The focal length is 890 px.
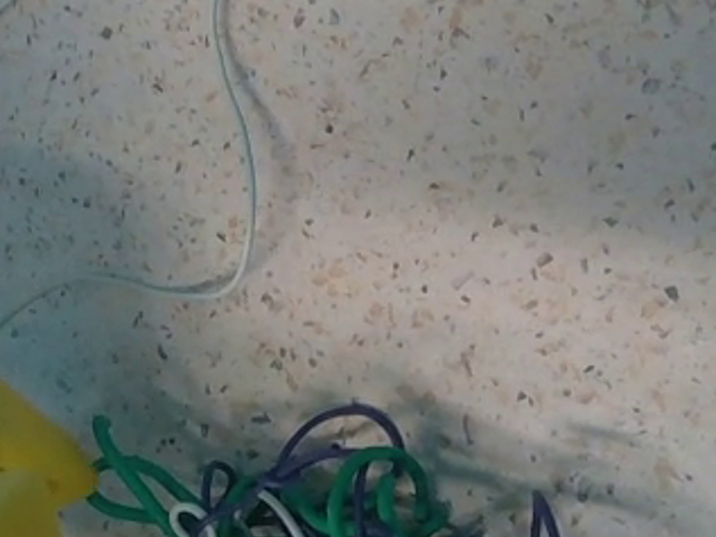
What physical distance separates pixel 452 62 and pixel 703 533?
10.6cm

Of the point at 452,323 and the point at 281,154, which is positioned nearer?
the point at 452,323

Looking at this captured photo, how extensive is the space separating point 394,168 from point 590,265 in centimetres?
4.9

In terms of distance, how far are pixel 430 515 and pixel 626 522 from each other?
4.3 cm

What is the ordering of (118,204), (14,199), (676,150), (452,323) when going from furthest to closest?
(14,199) → (118,204) → (452,323) → (676,150)

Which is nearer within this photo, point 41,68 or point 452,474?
point 452,474

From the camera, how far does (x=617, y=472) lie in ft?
0.573

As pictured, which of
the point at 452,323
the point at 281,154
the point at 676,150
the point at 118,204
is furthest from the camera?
the point at 118,204

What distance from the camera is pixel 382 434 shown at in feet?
0.663

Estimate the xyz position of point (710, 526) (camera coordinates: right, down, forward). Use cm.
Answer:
(6.6, 4.8, 16.6)

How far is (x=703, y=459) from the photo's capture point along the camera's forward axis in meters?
0.166

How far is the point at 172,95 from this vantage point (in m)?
0.227

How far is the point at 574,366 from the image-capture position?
17.8 cm

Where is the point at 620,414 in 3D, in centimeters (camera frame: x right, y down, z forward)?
(5.1, 2.8, 17.4)

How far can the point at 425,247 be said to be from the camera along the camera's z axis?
19.3 centimetres

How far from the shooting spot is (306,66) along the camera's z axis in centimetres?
20.5

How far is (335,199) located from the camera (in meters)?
0.204

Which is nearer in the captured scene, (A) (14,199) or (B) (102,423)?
(B) (102,423)

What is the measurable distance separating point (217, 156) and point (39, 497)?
0.135 metres

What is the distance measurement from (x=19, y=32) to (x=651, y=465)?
0.673 ft

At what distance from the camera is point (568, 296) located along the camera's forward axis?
177 mm

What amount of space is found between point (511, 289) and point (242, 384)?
0.244 ft

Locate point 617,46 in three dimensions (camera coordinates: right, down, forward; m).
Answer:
(0.051, -0.044, 0.168)
